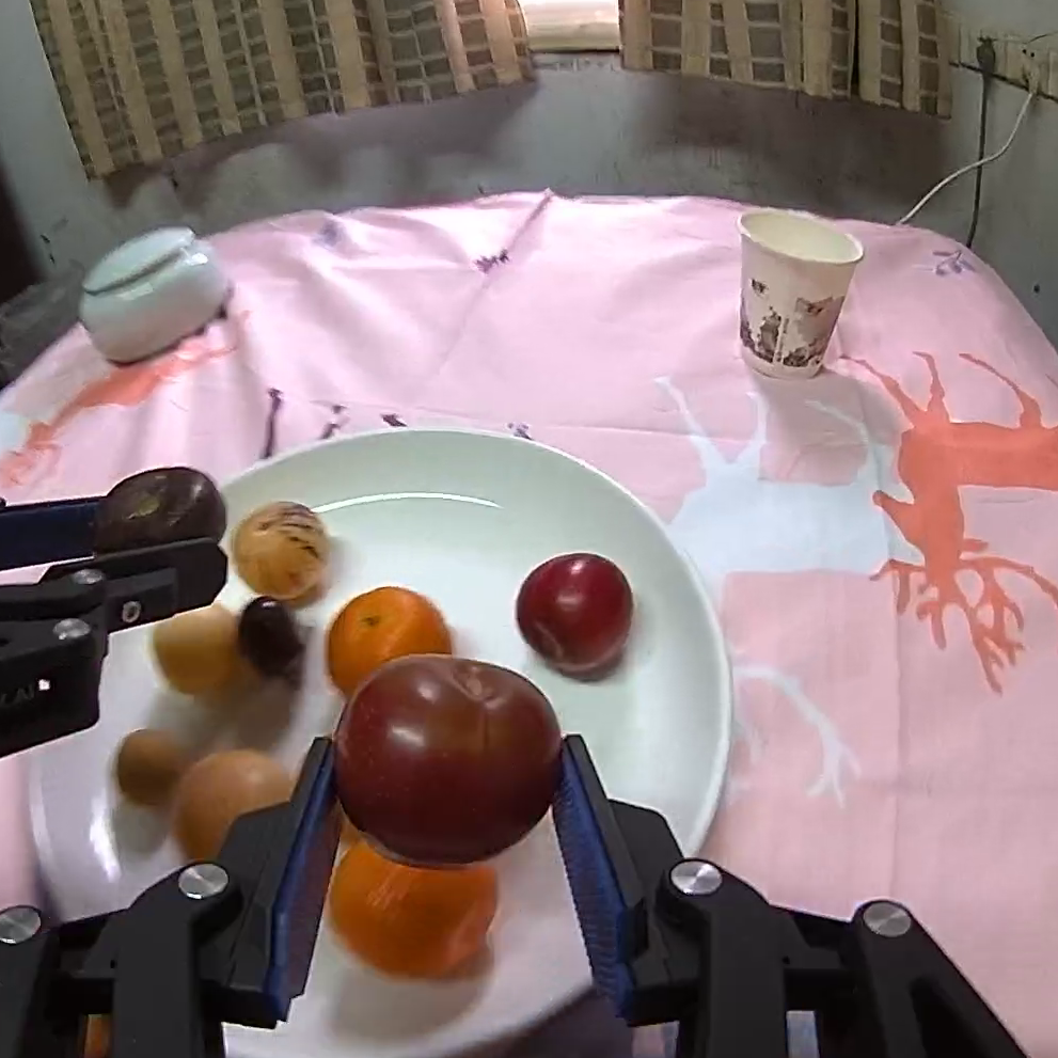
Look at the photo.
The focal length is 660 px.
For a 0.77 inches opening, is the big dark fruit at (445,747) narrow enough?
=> no
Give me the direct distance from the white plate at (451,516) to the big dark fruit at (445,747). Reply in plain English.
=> Roughly 7.4 inches.
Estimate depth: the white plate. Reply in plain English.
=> It's roughly 11.1 inches from the lens.
